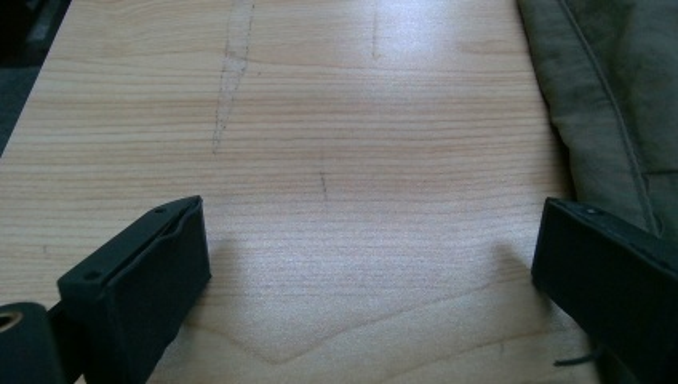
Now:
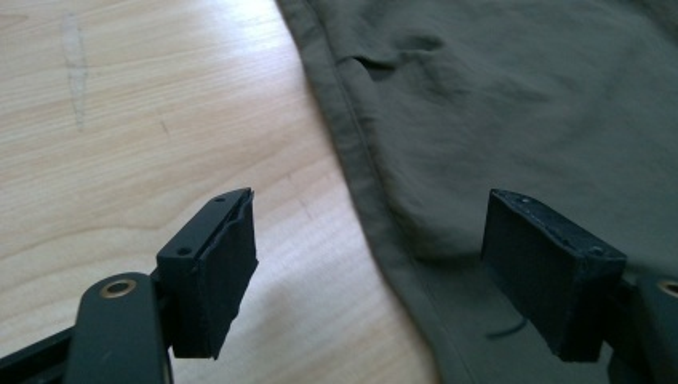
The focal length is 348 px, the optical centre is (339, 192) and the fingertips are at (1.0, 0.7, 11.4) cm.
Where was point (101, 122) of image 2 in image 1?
[243, 147]
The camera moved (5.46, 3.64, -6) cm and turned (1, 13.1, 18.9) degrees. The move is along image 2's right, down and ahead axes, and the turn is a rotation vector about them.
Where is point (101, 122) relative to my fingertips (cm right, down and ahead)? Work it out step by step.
Match in image 1: (243, 147)
Lens distortion: small
Without the rotation = (243, 147) rotated by (-1, -13.1, -18.9) degrees = (142, 200)
Shift in y = 200 - 122 = 78 px
Pixels from centre = 200 - 192 = 8 px
Depth = (focal length * move down - pixels from centre * move ahead) / shift = (348 * 3.64 - 8 * (-6)) / 78 = (1266.72 - (-48)) / 78 = 1314.72 / 78 = 16.9 cm
Right of the camera = (x - centre x) * depth / focal length = (101 - 339) * 16.9 / 348 = -11.6 cm
Down from the camera = (y - centre y) * depth / focal length = (122 - 192) * 16.9 / 348 = -3.4 cm
Offset = (right, down, depth) - fingertips = (-11.6, -3.4, 16.9) - (1.0, 0.7, 11.4) = (-12.6, -4.1, 5.5) cm
Is that point where the fingertips would close? no
